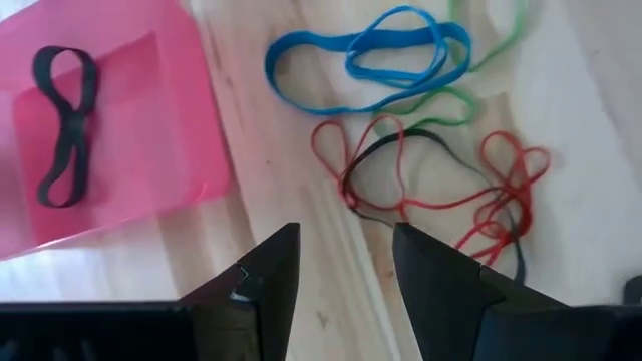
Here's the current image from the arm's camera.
After a vertical cut through the gripper's center, which piece, right or left, should I keep to get rid of the black strap seen at [72, 140]? right
If the pink bin seen at [158, 161] swapped spots with whatever lies at the centre of the frame, would the centre item head right or left? left
If the image were cropped to keep only x < width / 2, would the black strap seen at [72, 140] be cut out? no
